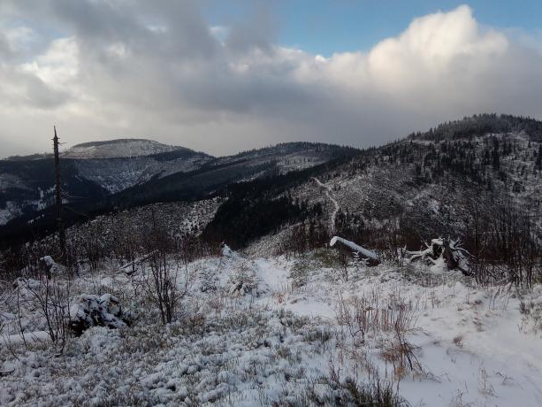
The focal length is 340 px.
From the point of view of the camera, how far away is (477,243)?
1365cm

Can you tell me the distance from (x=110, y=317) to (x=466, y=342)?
8.93 metres

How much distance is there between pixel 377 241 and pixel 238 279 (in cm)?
1573

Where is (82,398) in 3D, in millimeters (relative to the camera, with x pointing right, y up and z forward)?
(-2900, -3025, 5460)

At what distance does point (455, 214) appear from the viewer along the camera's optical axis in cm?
7149

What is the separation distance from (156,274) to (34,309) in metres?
4.21

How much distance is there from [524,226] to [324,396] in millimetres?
13467

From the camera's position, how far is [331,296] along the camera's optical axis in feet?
44.6

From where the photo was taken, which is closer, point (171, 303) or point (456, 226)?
point (171, 303)

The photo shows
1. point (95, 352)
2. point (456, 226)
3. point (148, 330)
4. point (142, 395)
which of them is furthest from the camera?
point (456, 226)

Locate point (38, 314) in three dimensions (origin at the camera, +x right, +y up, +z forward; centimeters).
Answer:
(-707, -340, 1085)

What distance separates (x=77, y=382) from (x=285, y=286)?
1337cm

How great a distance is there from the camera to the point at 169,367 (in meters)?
6.38

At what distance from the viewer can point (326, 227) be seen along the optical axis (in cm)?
5332

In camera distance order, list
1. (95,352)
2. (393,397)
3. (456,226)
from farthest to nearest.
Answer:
(456,226)
(95,352)
(393,397)

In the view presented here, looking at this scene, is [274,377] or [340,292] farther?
[340,292]

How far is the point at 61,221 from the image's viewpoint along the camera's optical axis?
26095mm

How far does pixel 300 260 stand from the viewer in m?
25.2

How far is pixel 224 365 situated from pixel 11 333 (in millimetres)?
6759

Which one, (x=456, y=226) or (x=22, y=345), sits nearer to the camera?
(x=22, y=345)

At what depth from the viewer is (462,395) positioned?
476cm

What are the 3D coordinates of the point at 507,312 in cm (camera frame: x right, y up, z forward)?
(547, -253, 751)

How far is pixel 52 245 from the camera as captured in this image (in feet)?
172
